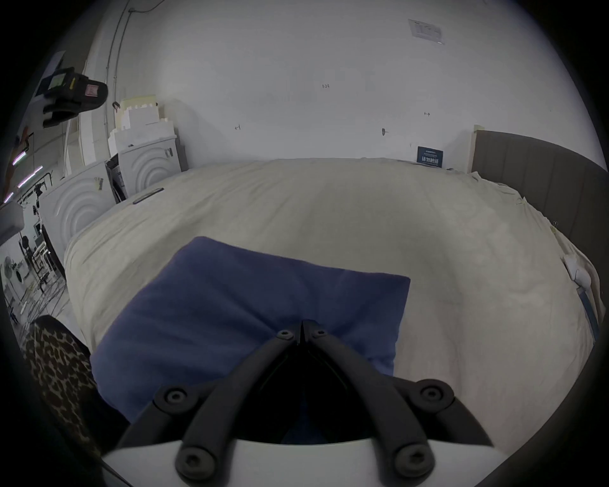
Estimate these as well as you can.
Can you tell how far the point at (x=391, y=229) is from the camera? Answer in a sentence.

The point at (x=391, y=229) is at a depth of 25.2cm.

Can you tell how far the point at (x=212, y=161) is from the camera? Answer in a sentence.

The point at (x=212, y=161) is at a depth of 127.3cm.

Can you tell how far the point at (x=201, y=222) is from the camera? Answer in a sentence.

The point at (x=201, y=222) is at a depth of 30.7cm.

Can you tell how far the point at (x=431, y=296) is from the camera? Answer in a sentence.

The point at (x=431, y=296) is at a depth of 14.8cm.

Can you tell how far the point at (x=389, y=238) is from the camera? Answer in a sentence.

The point at (x=389, y=238) is at a depth of 23.4cm.

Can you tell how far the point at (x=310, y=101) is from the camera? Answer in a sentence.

The point at (x=310, y=101) is at a depth of 88.0cm.

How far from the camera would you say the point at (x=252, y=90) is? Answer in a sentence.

In this image, the depth of the point at (x=252, y=90) is roughly 89.7cm.

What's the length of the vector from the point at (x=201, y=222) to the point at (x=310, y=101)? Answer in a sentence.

The distance separating the point at (x=201, y=222) and the point at (x=310, y=101) is roughly 103.7cm.

